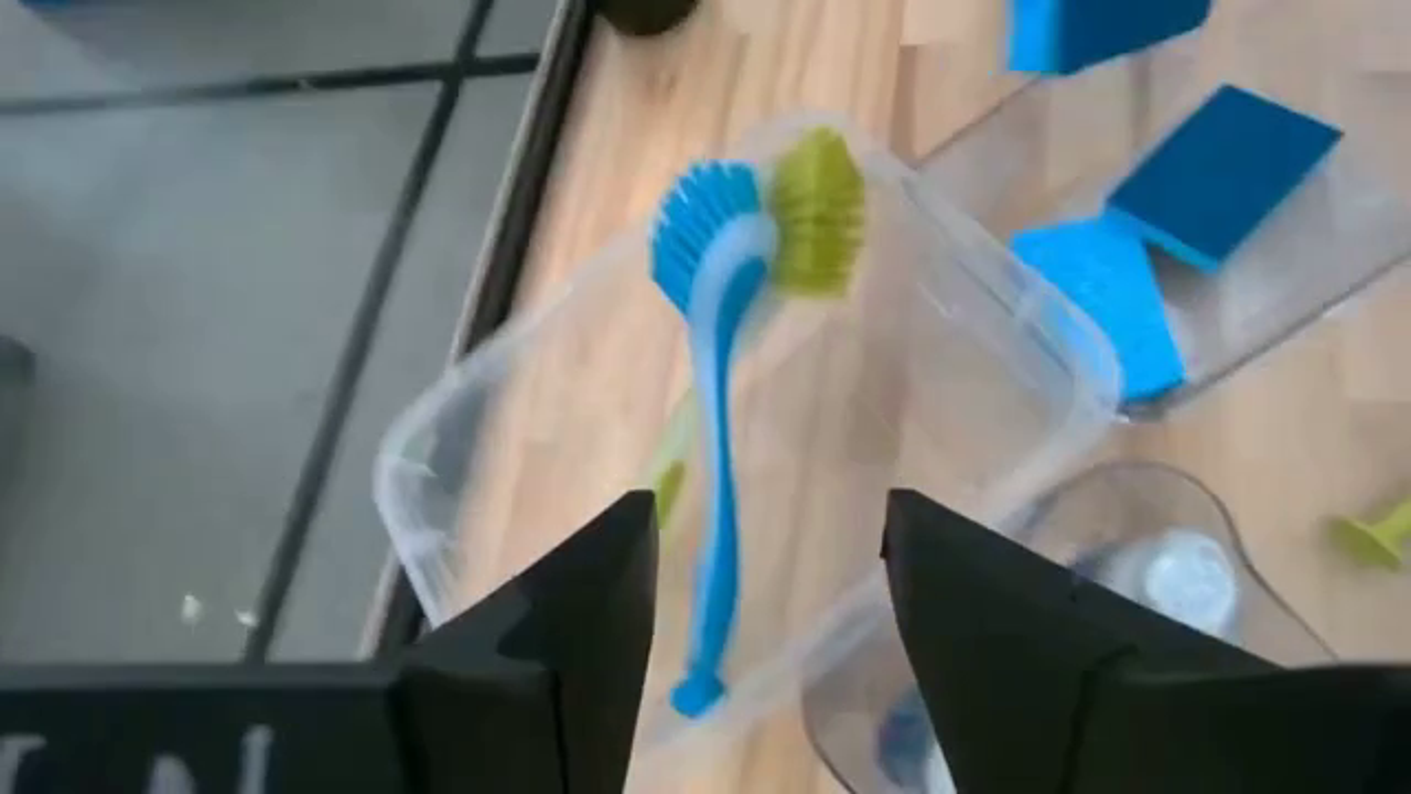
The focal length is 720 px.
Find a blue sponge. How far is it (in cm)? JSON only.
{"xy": [1226, 166], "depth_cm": 36.6}
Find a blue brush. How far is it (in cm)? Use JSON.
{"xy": [717, 232], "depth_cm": 27.6}
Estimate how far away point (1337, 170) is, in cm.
37.2
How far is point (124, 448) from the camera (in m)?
1.823
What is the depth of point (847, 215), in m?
0.285
